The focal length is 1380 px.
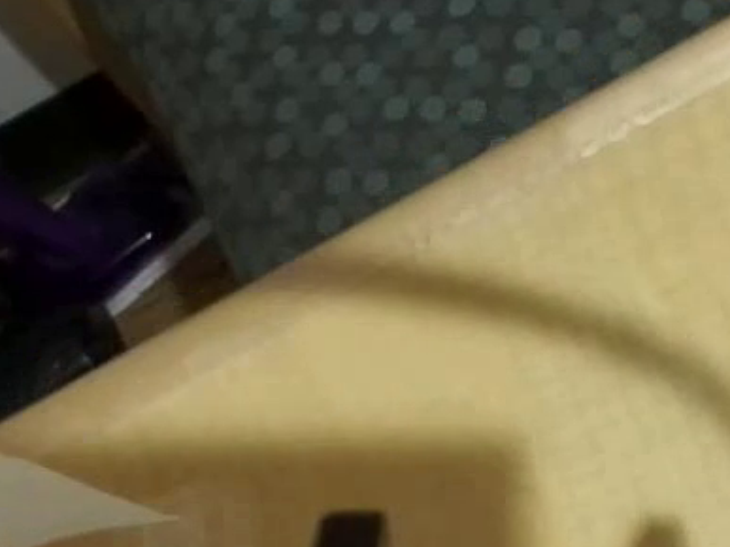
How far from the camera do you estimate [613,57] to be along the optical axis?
0.71m

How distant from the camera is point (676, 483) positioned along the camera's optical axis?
323 millimetres

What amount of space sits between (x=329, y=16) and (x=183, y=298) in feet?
1.90

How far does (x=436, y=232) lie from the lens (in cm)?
36.9

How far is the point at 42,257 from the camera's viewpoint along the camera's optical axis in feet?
3.94

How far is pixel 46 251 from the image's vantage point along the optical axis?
3.934 ft

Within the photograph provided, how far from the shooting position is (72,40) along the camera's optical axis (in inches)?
44.73

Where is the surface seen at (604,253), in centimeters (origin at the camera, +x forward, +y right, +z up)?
(35.3, 6.2, 0.5)

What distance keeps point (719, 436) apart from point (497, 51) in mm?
424

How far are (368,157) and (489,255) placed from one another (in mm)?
361

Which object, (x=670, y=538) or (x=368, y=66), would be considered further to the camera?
(x=368, y=66)

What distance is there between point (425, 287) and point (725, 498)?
0.316ft

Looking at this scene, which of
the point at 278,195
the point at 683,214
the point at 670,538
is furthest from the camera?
the point at 278,195

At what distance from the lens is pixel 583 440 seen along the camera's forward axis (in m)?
0.34

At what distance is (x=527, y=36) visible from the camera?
0.72 m

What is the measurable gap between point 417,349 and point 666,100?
93 millimetres

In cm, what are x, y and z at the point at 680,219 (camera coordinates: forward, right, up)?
(35.0, 8.0, 1.4)

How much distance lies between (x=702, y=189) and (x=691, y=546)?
0.09 meters

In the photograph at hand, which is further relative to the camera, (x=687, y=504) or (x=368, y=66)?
(x=368, y=66)

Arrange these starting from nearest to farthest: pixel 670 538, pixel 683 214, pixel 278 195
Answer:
pixel 670 538 < pixel 683 214 < pixel 278 195

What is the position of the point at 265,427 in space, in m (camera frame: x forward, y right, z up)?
(0.360, -0.025, -0.040)

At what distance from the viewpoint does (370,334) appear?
1.189 ft

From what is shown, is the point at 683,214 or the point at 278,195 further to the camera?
the point at 278,195
